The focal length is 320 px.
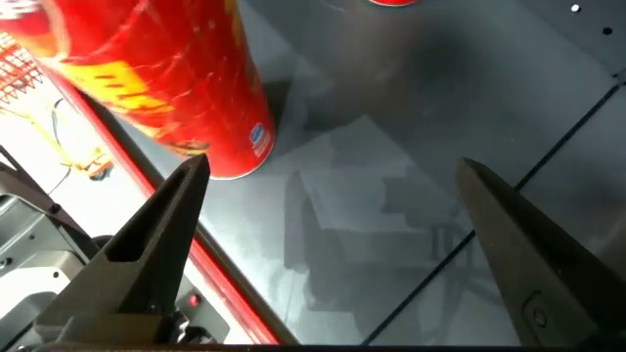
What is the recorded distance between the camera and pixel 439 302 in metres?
0.212

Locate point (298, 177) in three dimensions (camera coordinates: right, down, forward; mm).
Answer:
(-9, 1, 229)

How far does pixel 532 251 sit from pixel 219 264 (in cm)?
18.4

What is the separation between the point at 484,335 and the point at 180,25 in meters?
0.243

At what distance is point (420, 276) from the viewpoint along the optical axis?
0.707ft

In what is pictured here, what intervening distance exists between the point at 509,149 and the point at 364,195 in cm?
11.8

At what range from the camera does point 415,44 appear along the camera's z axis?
259mm

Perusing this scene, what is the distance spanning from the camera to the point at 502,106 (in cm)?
24.9

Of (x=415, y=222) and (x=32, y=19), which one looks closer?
(x=32, y=19)

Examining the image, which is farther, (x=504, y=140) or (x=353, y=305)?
(x=504, y=140)

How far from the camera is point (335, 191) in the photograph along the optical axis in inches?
8.96

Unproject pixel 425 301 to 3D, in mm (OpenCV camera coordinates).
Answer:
(76, 84, 212)

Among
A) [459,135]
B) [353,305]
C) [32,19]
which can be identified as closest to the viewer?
[32,19]

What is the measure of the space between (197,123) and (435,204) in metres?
0.170

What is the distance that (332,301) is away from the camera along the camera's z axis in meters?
0.209

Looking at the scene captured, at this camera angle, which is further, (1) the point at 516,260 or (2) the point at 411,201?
(2) the point at 411,201

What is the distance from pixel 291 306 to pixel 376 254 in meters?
0.066

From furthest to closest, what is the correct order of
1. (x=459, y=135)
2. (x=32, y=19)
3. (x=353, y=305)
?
(x=459, y=135), (x=353, y=305), (x=32, y=19)

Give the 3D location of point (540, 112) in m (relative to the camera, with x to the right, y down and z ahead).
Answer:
(0.179, -0.049, 0.249)

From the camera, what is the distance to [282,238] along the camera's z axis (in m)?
0.218

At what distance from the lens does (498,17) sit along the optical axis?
0.268 metres

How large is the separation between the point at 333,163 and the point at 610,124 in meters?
0.222

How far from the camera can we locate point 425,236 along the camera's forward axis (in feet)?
0.730
